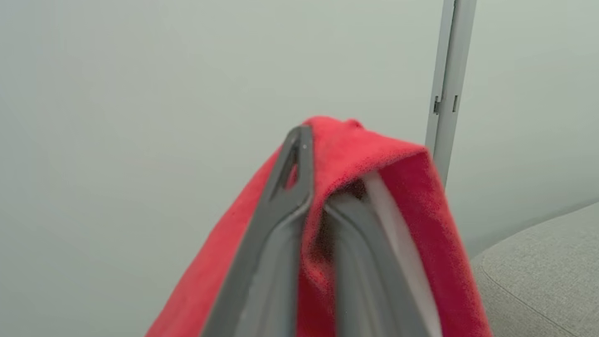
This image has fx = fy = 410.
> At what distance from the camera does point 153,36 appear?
about 481 millimeters
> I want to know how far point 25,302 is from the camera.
about 535 millimeters
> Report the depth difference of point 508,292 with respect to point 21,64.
about 84 millimeters
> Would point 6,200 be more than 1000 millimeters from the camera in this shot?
no
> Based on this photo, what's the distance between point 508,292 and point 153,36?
about 540 millimeters
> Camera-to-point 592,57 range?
about 936 millimeters
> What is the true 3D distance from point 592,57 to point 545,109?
about 192 millimeters
